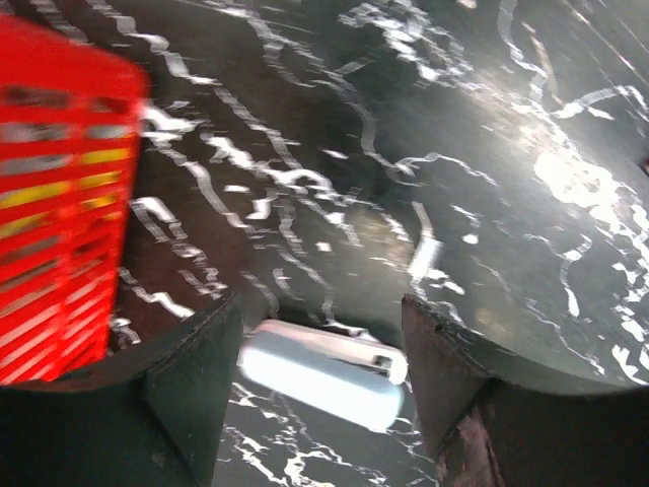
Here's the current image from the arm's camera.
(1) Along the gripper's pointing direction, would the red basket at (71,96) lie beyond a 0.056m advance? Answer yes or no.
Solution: Yes.
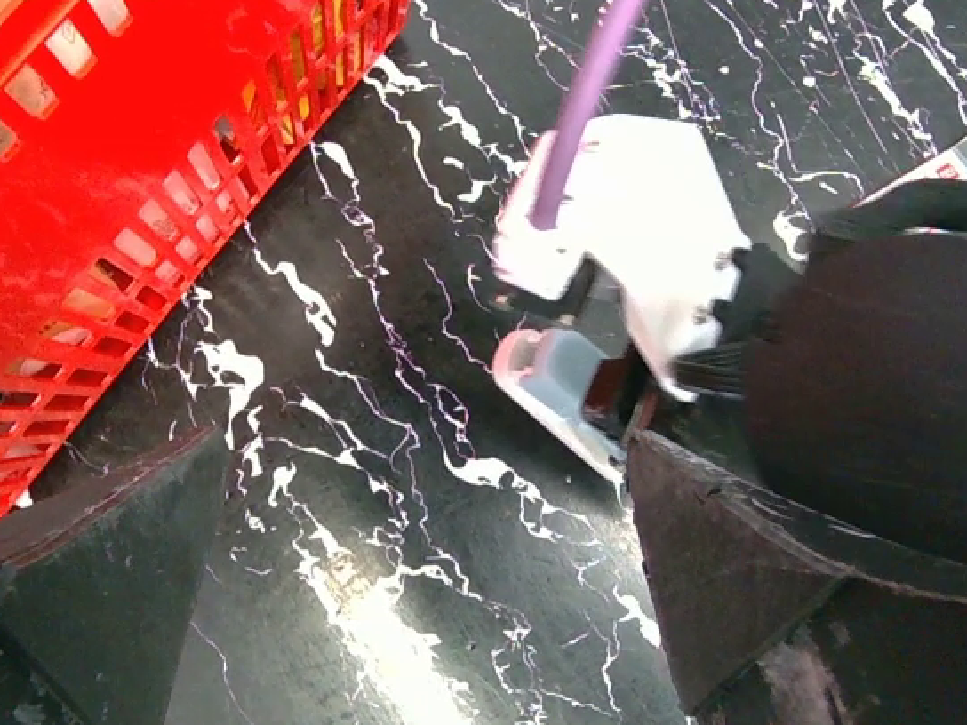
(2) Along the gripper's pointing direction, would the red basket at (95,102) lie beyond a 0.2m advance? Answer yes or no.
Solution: No.
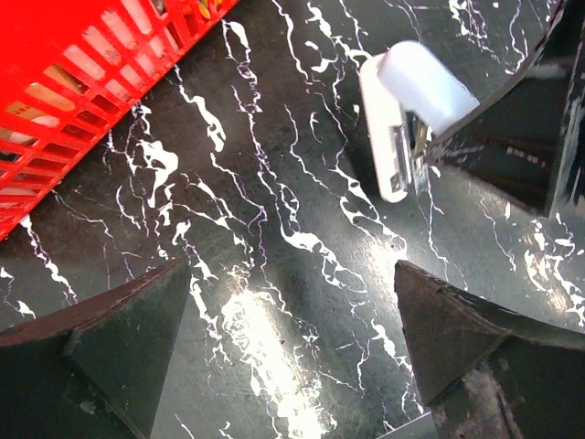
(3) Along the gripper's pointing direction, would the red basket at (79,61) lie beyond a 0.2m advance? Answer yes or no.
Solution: No.
